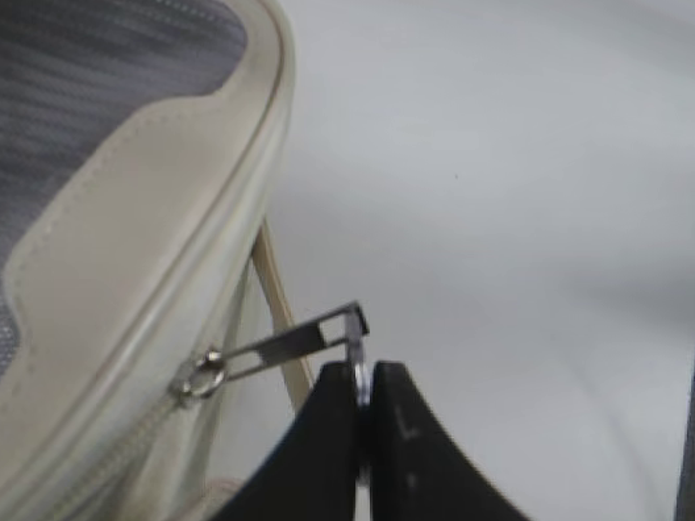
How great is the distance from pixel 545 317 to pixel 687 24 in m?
0.270

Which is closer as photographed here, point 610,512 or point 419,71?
point 610,512

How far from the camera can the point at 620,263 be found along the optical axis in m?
0.326

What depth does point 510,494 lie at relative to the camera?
260 millimetres

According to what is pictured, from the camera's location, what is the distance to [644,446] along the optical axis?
10.93 inches

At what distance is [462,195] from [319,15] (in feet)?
0.502

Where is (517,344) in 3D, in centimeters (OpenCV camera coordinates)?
(7.7, 3.8, 29.4)

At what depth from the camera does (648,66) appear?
40.9 cm

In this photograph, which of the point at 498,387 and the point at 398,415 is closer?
the point at 398,415

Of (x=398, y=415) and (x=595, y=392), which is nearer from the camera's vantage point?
(x=398, y=415)

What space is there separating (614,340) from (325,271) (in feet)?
0.449

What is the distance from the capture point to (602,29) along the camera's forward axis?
423 mm

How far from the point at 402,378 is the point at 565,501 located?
186 mm

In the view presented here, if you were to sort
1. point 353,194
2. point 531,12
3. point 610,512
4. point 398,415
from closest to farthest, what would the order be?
point 398,415 < point 610,512 < point 353,194 < point 531,12

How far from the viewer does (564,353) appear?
0.295m

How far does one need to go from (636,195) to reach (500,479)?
179 mm

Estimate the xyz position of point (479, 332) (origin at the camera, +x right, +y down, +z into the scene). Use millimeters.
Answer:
(60, 32, 294)

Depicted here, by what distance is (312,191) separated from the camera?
323 mm

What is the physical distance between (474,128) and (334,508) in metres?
0.313

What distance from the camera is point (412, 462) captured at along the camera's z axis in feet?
0.276

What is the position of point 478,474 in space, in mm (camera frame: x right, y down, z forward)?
(16, 27, 83)

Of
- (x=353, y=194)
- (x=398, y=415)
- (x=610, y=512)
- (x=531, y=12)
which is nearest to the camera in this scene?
(x=398, y=415)

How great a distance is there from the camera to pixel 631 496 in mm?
265
